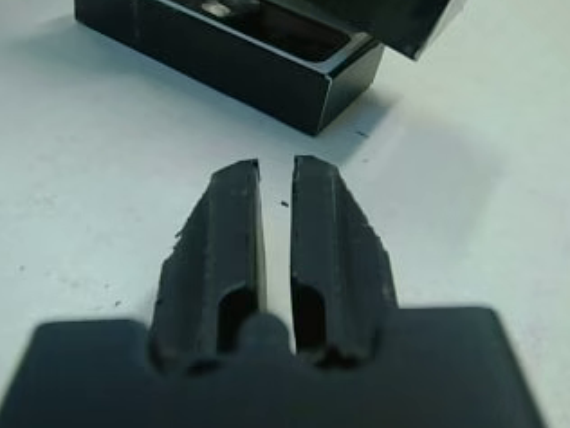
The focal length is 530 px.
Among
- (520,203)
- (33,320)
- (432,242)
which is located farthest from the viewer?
(520,203)

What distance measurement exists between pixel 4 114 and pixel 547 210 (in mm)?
166

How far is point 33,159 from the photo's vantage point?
0.141 metres

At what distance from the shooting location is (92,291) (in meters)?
0.115

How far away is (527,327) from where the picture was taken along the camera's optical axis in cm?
13.2

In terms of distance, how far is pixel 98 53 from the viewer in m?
0.185

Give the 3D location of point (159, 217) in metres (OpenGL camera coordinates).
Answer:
(-0.032, -0.001, -0.135)

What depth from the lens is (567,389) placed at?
0.121 metres

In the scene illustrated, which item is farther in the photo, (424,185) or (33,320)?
(424,185)

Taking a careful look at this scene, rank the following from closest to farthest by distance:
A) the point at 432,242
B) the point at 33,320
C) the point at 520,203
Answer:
the point at 33,320
the point at 432,242
the point at 520,203

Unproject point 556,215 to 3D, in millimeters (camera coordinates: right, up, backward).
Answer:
(84, 0, -168)

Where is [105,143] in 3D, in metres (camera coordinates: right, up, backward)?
(-0.051, 0.020, -0.151)

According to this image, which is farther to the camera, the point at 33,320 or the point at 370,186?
the point at 370,186

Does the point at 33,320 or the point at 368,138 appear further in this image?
the point at 368,138

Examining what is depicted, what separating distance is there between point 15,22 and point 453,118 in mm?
164

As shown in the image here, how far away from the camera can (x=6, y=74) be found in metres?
0.165

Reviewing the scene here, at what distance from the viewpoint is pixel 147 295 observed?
0.117 m

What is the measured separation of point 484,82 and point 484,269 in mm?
112

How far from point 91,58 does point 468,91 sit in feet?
0.478

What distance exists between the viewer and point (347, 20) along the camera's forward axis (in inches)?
6.79

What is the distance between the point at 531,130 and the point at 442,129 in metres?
0.038

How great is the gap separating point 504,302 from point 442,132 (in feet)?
0.243

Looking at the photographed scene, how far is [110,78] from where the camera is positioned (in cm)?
17.5
